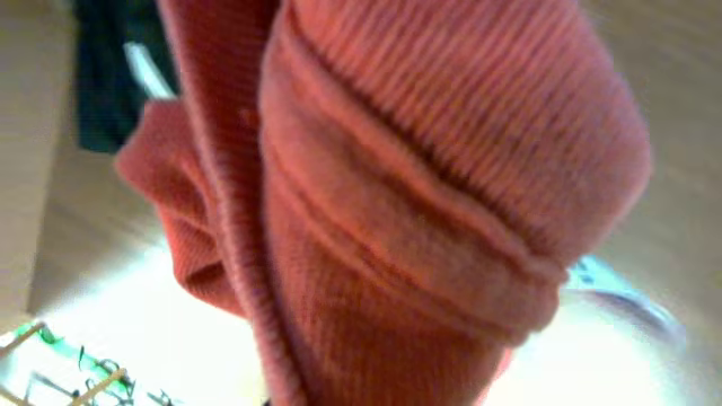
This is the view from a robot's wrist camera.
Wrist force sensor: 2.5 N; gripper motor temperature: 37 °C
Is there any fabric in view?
Yes, a piece of ribbed fabric is bunched up close to the camera.
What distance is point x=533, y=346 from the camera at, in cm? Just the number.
36.2
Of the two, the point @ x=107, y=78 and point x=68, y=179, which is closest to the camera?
point @ x=107, y=78
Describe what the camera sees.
A bunched-up piece of reddish ribbed fabric with a seamed band fills the middle of the view, very close to the camera. Behind it is a blurry brownish surface with very bright white areas near the bottom. A dark item is at the upper left, and some thin tan sticks and a patch of green show in the lower left corner.
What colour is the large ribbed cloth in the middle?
Dusty red
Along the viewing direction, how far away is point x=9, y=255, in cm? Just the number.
43.6
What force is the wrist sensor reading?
2.5 N
